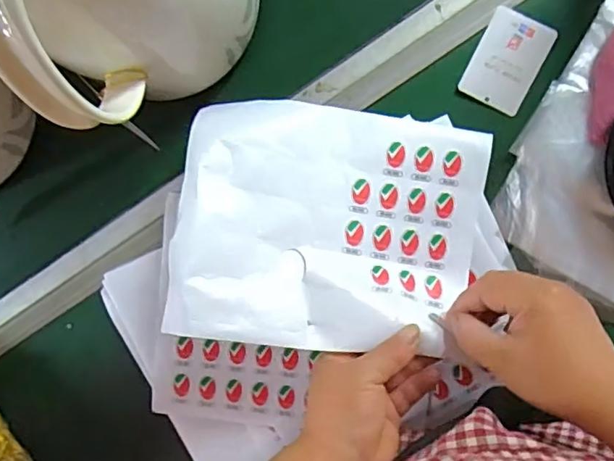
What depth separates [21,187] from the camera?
465 mm

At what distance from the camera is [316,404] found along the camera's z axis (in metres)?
0.36

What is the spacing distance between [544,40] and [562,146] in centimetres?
8.2

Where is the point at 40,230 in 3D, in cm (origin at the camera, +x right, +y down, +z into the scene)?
(-23.5, 0.0, 49.4)

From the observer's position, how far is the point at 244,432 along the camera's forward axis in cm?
46.2

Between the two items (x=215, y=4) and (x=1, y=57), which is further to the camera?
(x=215, y=4)

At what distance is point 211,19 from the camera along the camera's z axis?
0.39 meters

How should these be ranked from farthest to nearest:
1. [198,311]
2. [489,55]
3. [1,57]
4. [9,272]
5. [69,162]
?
[9,272]
[69,162]
[489,55]
[198,311]
[1,57]

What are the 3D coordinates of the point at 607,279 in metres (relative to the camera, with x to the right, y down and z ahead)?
(0.233, 0.038, 0.413)

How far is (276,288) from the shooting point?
1.302ft

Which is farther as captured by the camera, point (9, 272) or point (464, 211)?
point (9, 272)

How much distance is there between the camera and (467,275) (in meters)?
0.42

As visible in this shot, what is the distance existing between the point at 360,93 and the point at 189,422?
30.8cm

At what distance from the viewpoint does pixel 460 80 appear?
419mm

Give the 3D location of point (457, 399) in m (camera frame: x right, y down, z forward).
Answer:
(0.124, 0.139, 0.445)

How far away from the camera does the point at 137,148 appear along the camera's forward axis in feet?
1.45

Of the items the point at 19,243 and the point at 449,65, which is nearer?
the point at 449,65

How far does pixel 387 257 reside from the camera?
1.381 ft

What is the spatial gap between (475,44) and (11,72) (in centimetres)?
31.7

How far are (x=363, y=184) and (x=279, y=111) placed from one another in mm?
87

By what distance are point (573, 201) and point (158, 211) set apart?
0.33 m

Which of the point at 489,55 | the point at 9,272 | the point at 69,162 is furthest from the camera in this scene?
the point at 9,272

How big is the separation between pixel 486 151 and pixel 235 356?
10.31 inches
